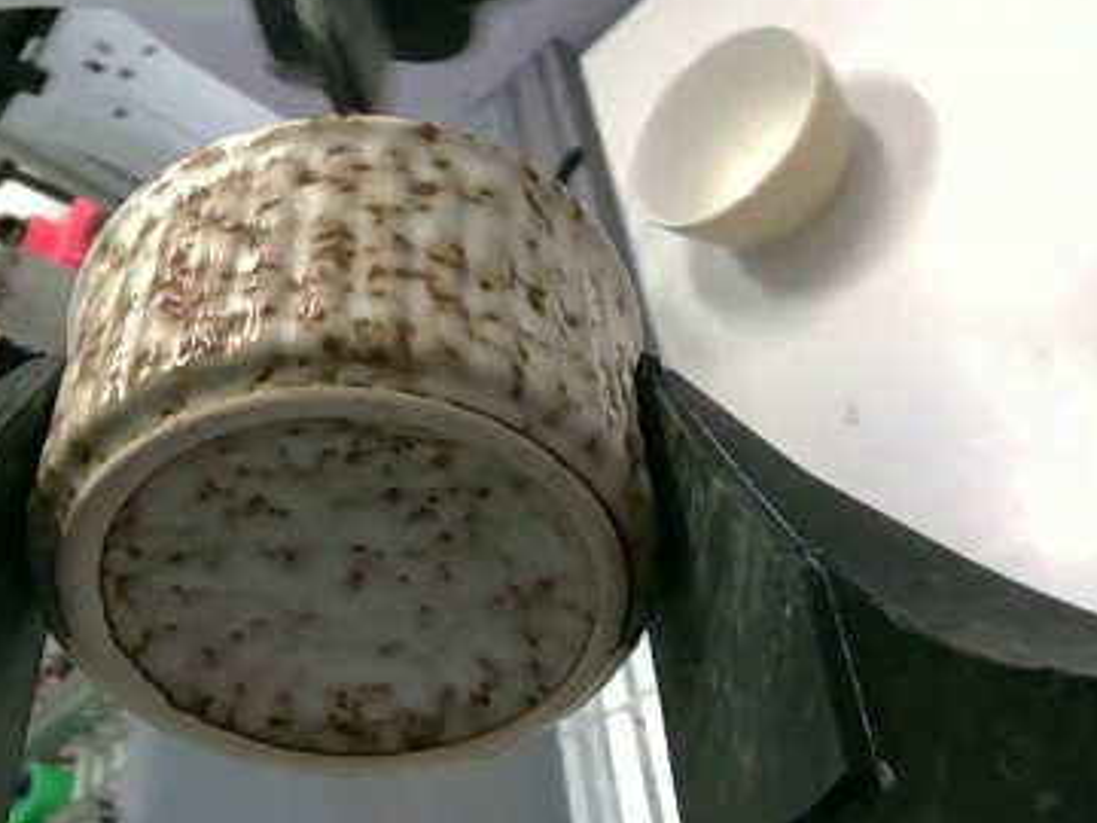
What would you say the width of the speckled beige cup is?
A) 0.031 metres B) 0.056 metres
B)

